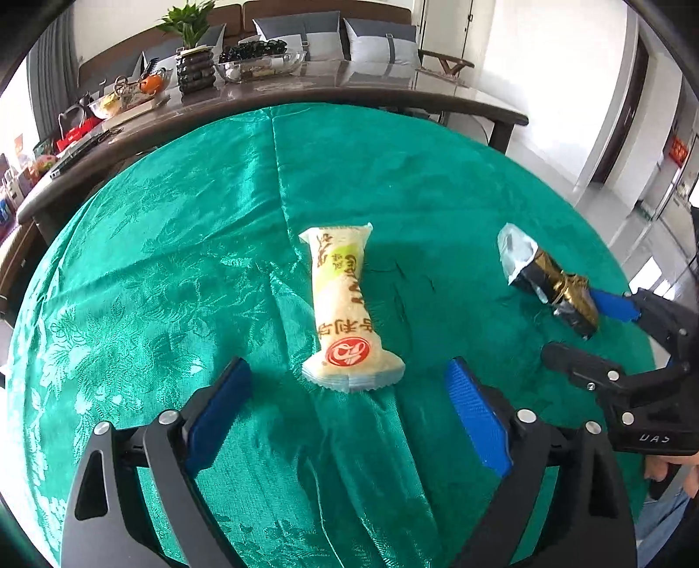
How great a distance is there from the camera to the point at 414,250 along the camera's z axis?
0.168 metres

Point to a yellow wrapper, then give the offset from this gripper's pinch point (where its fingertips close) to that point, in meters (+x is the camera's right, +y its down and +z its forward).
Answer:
[343, 307], offset (-0.002, -0.029, -0.027)

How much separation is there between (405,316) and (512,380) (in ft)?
0.225

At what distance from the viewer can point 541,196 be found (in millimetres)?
249

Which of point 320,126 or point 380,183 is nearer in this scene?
point 380,183

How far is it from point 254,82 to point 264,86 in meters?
0.088

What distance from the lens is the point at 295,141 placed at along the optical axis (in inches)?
10.43

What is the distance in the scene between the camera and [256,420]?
3.92 inches

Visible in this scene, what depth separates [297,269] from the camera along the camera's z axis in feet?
0.495

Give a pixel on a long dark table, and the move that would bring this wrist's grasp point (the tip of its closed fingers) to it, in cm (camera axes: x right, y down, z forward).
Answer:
[394, 93], offset (8.5, -41.0, 26.8)

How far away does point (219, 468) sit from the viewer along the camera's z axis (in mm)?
85

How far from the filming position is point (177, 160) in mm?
248

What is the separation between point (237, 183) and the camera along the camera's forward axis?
0.680 ft

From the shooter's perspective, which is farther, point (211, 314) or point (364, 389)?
point (211, 314)

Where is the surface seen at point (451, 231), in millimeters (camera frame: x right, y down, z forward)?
(75, -45, 183)

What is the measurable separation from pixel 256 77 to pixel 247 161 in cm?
44.3

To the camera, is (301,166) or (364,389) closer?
(364,389)

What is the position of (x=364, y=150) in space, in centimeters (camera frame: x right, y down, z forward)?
(1.6, -15.2, 25.8)

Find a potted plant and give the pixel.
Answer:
(189, 46)

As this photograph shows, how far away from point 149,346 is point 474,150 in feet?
1.328
